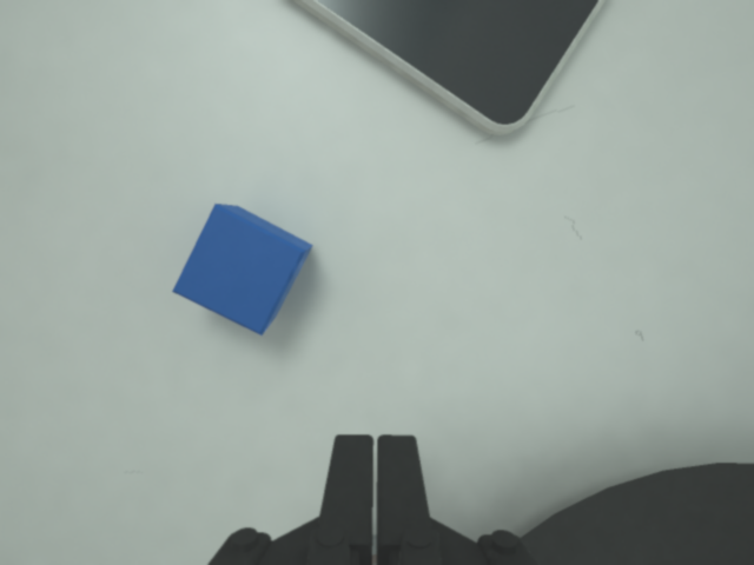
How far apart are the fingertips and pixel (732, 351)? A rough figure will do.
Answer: around 6 in
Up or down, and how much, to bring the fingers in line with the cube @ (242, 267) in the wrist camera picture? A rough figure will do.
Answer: 2 in up
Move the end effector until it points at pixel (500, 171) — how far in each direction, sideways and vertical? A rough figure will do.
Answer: 2 in right, 3 in up
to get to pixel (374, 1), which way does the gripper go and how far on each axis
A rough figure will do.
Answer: 0 in left, 5 in up, 1 in forward
